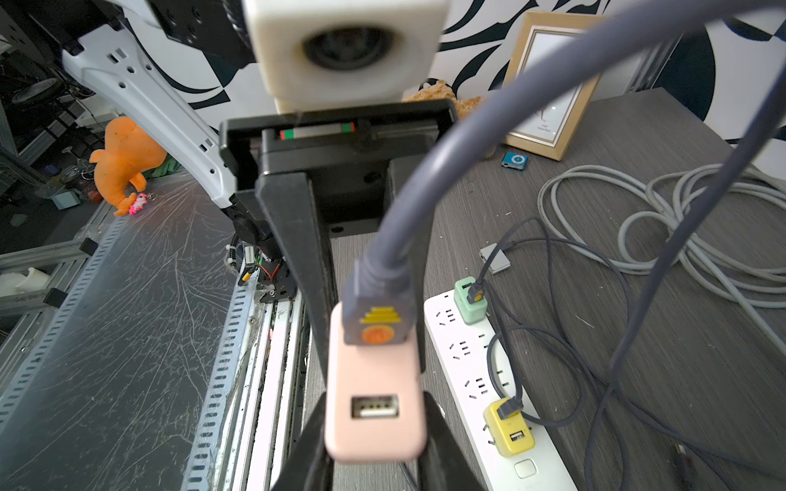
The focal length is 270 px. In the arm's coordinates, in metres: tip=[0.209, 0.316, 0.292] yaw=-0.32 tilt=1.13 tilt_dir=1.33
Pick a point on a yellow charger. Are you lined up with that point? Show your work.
Yellow charger: at (509, 429)
Going straight down, the gripper lands at: (380, 404)
Gap right in the picture ≈ 0.085 m
Gap up in the picture ≈ 0.013 m, after correcting for the viewing angle (in raw pixels, the point is below the landing spot)
Picture right, in the arm's axes = (cos(yaw), sin(yaw)) = (cos(-0.32), sin(-0.32)) = (0.949, -0.315)
Picture up, in the arm's axes = (-sin(yaw), cos(yaw)) = (0.315, 0.949)
Move = gap right × picture right + gap up × picture up = 0.085 × (0.949, -0.315) + 0.013 × (0.315, 0.949) = (0.085, -0.014) m
New position = tip + move = (0.209, 0.316) + (0.085, -0.014) = (0.294, 0.302) m
Distance to move = √(0.085² + (-0.014)²) = 0.086 m
Lined up (within 0.02 m)? 0.086 ≥ 0.02, so no
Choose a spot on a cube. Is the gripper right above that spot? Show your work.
Cube: at (374, 405)
Going straight down, the gripper lands at: (380, 404)
Gap right in the picture ≈ 0.003 m
Gap up in the picture ≈ -0.005 m
Picture right, in the arm's axes = (cos(yaw), sin(yaw)) = (cos(-0.32), sin(-0.32)) = (0.949, -0.315)
Picture up, in the arm's axes = (-sin(yaw), cos(yaw)) = (0.315, 0.949)
Move = gap right × picture right + gap up × picture up = 0.003 × (0.949, -0.315) + (-0.005) × (0.315, 0.949) = (0.001, -0.006) m
New position = tip + move = (0.209, 0.316) + (0.001, -0.006) = (0.210, 0.310) m
Distance to move = √(0.001² + (-0.006)²) = 0.006 m
Lined up (within 0.02 m)? 0.006 < 0.02, so yes
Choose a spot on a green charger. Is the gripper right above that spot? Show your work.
Green charger: at (466, 307)
Going straight down, the gripper lands at: (380, 404)
Gap right in the picture ≈ 0.068 m
Gap up in the picture ≈ 0.129 m
Picture right, in the arm's axes = (cos(yaw), sin(yaw)) = (cos(-0.32), sin(-0.32)) = (0.949, -0.315)
Picture up, in the arm's axes = (-sin(yaw), cos(yaw)) = (0.315, 0.949)
Move = gap right × picture right + gap up × picture up = 0.068 × (0.949, -0.315) + 0.129 × (0.315, 0.949) = (0.105, 0.101) m
New position = tip + move = (0.209, 0.316) + (0.105, 0.101) = (0.314, 0.417) m
Distance to move = √(0.105² + 0.101²) = 0.146 m
Lined up (within 0.02 m)? 0.146 ≥ 0.02, so no
